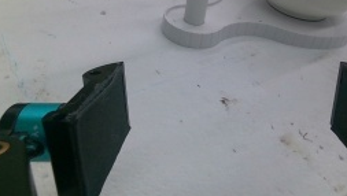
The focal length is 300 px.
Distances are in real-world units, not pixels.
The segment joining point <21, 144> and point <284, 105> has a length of 7.8 inches.
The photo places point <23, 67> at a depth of 8.9 inches.
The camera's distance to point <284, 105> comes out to 8.9 inches.
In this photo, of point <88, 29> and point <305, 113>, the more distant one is point <88, 29>.
